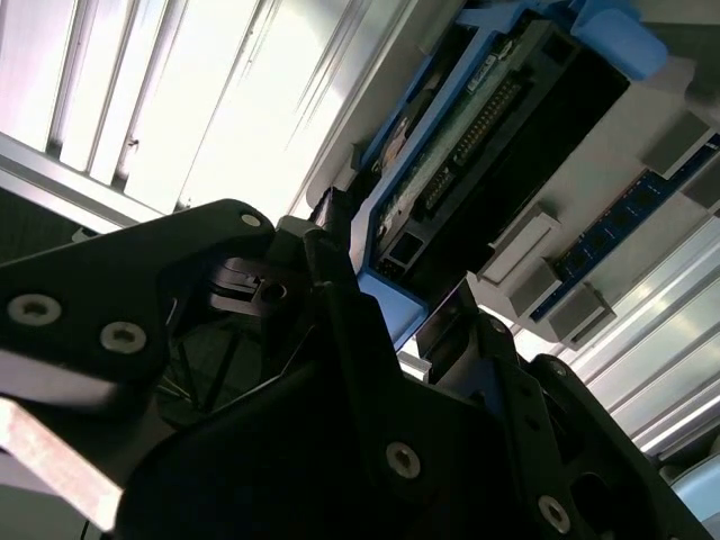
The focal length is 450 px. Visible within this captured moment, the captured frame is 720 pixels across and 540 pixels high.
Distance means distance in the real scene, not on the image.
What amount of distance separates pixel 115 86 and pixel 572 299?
1.008 feet

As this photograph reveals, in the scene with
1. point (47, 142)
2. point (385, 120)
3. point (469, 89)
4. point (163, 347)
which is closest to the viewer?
point (163, 347)

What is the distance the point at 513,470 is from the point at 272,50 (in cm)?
23.0

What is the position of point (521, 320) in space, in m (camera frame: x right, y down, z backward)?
(0.112, 0.037, -0.307)

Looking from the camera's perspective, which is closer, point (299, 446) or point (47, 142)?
point (299, 446)

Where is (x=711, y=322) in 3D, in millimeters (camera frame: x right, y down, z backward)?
(250, 40, -312)

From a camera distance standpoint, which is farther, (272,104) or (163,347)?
(272,104)

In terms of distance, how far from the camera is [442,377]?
0.126 m

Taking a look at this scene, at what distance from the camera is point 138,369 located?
63 mm

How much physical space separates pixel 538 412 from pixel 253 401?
0.187ft

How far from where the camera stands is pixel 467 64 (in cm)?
12.8

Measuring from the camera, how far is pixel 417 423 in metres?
0.074

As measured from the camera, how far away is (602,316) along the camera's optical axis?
27.9cm

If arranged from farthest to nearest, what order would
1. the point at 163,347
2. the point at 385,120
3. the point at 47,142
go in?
the point at 47,142
the point at 385,120
the point at 163,347

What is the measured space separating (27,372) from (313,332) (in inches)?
1.98

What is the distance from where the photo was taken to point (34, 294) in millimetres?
66

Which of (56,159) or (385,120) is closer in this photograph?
(385,120)

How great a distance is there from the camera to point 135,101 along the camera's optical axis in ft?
0.824

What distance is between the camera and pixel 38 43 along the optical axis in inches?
9.31

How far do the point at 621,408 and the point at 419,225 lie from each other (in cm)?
34.1

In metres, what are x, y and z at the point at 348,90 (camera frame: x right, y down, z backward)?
(-0.006, -0.096, -0.243)

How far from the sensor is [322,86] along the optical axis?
243 mm

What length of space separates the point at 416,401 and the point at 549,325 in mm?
254
